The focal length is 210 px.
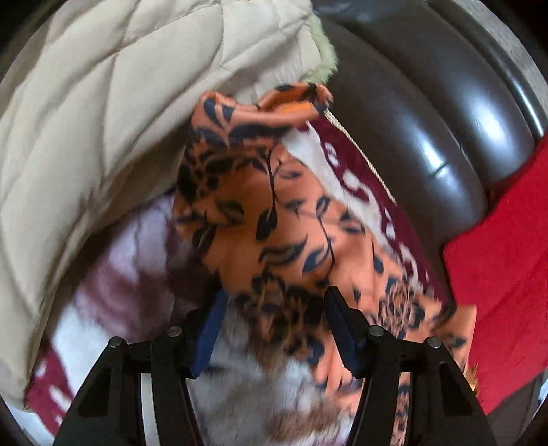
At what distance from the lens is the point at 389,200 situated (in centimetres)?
23.8

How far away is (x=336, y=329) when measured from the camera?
0.092 m

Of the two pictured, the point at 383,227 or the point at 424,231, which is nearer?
the point at 383,227

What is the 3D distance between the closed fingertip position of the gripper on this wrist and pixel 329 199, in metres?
0.083

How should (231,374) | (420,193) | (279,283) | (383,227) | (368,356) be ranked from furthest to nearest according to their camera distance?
(420,193) → (383,227) → (279,283) → (231,374) → (368,356)

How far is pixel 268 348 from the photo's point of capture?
0.110 m

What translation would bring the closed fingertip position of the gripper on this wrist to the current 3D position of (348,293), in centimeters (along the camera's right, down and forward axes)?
(5.1, 0.4, 0.2)

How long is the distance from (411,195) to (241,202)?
248 mm

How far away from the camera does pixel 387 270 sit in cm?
17.3

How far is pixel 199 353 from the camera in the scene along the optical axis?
0.064 metres

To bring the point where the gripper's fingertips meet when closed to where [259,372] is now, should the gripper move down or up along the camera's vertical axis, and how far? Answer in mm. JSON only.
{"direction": "down", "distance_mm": 43}

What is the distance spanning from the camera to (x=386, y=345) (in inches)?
2.47

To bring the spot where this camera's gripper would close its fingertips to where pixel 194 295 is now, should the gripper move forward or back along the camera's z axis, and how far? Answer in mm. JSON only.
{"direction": "back", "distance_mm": 27}

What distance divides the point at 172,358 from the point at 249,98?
0.145 metres

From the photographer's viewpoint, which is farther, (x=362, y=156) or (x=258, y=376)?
(x=362, y=156)

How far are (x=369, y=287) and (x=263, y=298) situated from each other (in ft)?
0.270

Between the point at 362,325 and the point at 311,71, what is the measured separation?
0.279 m

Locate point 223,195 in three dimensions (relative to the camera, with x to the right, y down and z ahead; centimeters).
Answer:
(-3.0, -2.4, 12.3)

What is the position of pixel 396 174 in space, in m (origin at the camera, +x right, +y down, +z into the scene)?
(0.173, -0.085, 0.248)

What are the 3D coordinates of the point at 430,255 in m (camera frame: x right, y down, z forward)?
(0.241, 0.030, 0.254)

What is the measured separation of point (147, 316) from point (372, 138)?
12.34 inches

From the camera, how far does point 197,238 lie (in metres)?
0.114

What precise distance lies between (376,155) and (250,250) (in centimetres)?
23.8

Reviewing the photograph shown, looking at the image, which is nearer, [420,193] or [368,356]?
[368,356]

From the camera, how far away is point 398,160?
0.790ft

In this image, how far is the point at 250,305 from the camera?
11.4 cm

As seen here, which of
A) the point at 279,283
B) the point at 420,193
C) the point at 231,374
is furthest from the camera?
the point at 420,193
